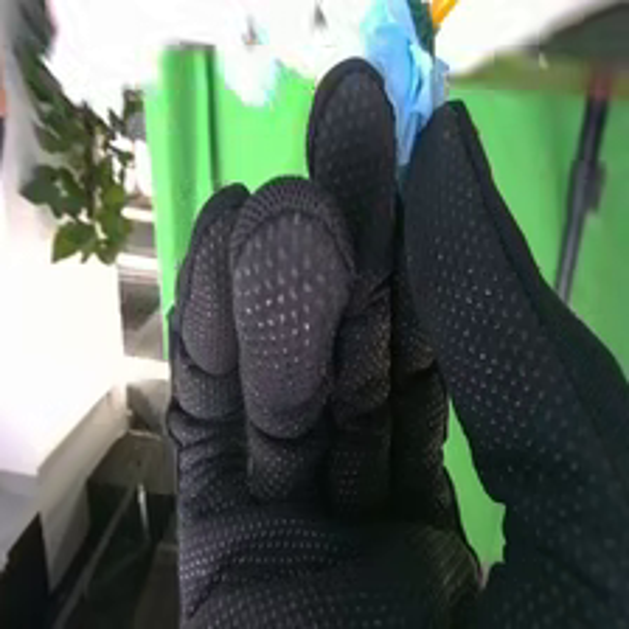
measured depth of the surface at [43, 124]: 230.6 centimeters
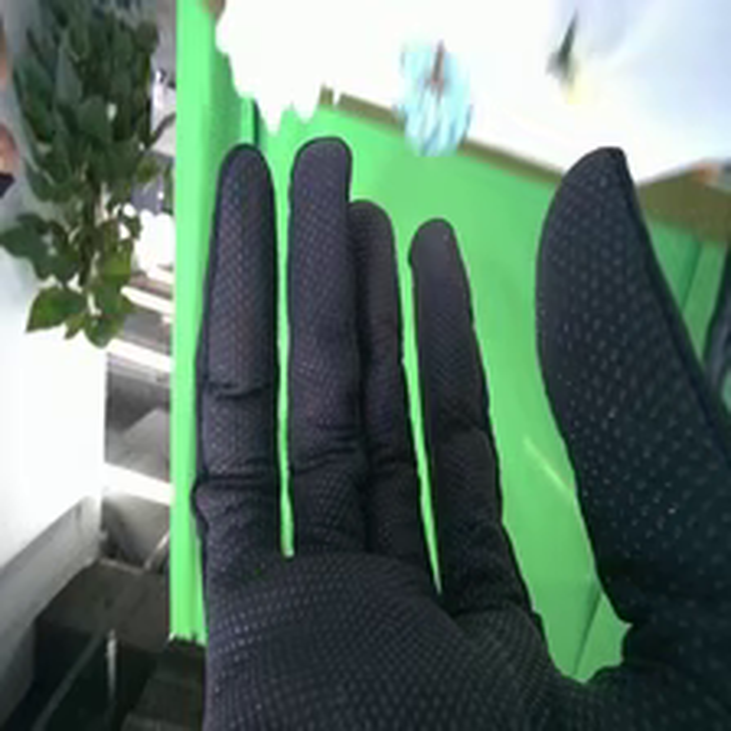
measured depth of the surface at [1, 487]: 237.8 centimeters
